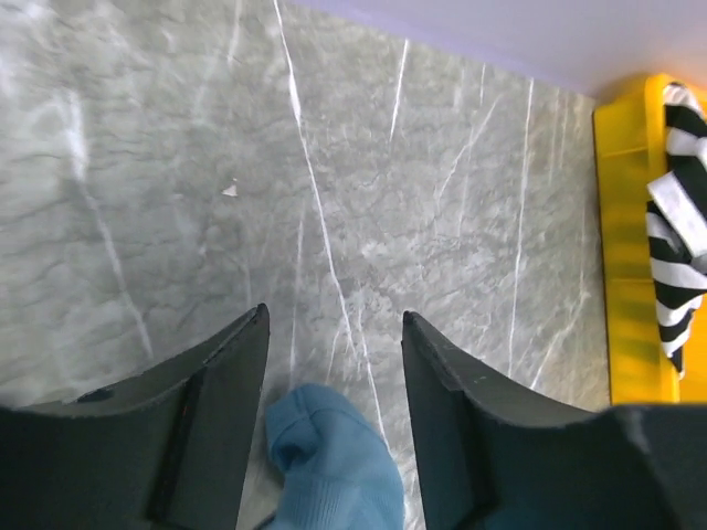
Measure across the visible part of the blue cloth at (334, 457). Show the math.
Real size ≈ 5.7 cm
Endpoints: (270, 457), (390, 457)
Apparent size = 390 - 270 = 120 px
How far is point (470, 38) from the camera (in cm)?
28.2
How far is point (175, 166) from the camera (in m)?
0.18
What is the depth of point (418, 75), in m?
0.27
